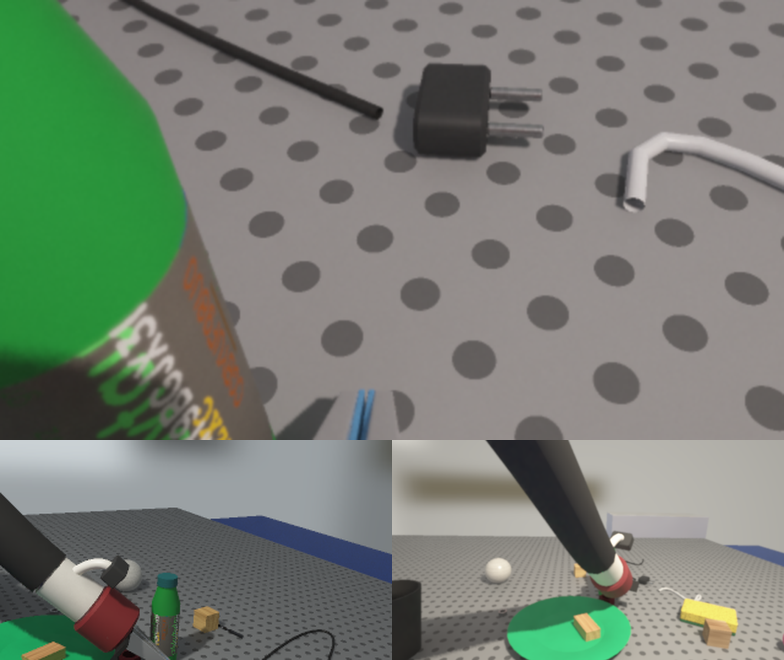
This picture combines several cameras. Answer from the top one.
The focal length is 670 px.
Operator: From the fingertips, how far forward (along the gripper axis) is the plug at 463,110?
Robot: 6.8 centimetres or so.
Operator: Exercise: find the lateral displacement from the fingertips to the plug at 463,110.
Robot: From here, 2.5 centimetres to the right.
